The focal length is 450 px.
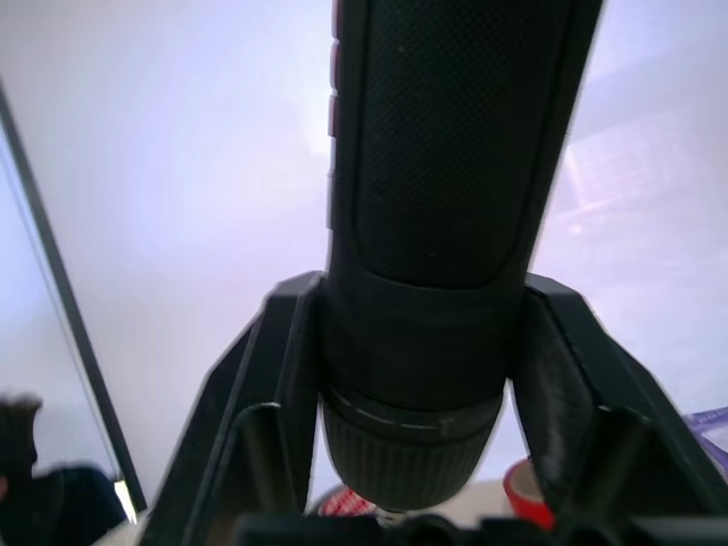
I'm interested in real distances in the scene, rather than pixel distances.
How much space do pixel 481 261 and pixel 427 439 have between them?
3.5 centimetres

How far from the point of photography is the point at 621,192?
532 millimetres

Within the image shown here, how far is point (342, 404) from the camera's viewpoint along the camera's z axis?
83mm

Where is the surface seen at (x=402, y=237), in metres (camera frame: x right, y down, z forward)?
(0.005, -0.005, 0.065)

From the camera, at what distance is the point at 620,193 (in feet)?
1.747

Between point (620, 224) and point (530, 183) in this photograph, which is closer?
point (530, 183)

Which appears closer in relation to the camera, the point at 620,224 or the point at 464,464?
the point at 464,464

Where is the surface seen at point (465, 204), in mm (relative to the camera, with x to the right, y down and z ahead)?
(14, -9, 62)

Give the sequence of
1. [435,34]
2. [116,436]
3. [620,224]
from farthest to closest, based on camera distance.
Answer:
[116,436] > [620,224] > [435,34]

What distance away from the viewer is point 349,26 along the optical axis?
2.34 inches

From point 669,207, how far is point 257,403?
1.980 feet

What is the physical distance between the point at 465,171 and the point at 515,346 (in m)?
0.038

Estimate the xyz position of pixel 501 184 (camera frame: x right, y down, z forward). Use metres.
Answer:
(0.019, -0.012, 0.062)

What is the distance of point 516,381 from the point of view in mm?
82

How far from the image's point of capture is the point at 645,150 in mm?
520

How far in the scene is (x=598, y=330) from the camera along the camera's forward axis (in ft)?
0.227

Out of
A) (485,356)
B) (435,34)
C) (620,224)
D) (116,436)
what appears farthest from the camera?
(116,436)

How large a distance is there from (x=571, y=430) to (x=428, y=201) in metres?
0.039

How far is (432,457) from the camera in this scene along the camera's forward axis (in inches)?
3.27

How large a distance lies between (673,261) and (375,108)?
59.4 cm

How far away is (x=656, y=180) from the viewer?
52.1cm

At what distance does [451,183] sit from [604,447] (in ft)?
0.139
